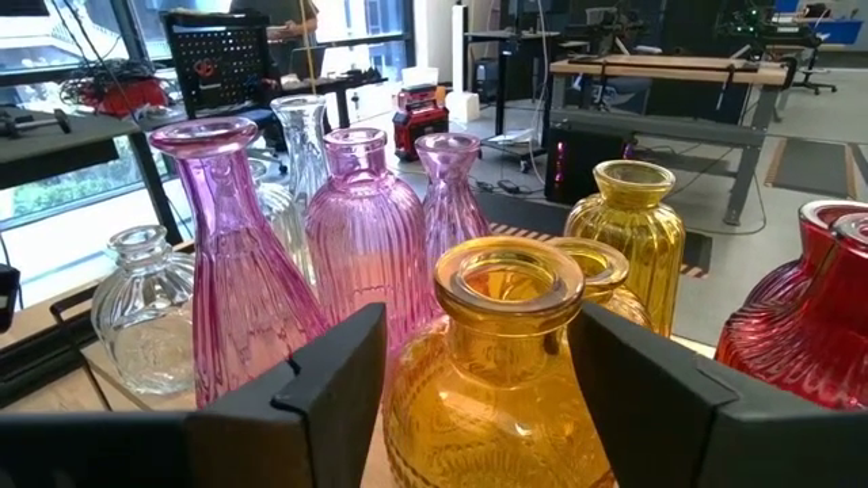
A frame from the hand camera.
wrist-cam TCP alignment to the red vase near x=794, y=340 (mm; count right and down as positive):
[+87, +12]
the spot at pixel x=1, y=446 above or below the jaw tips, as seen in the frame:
below
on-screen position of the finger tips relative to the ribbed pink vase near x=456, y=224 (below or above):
below
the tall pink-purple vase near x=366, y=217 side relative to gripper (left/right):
left
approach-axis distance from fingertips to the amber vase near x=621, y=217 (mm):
93
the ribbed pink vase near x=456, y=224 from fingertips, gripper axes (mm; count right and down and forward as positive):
[-4, +22, +147]
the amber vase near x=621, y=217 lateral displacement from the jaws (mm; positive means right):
+69
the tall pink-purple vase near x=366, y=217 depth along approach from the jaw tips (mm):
108
